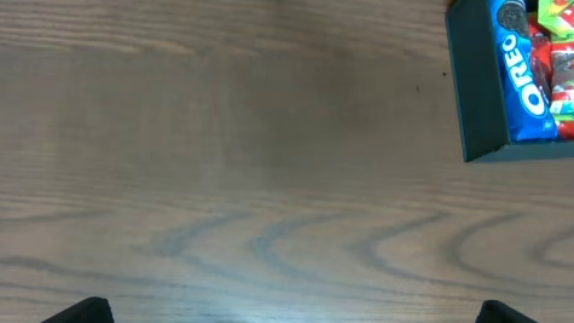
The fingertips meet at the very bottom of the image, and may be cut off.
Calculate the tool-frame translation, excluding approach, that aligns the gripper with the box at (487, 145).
Move the gripper 7.9 inches to the right and 2.7 inches down.

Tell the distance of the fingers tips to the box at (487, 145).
Estimated at 14.6 inches.

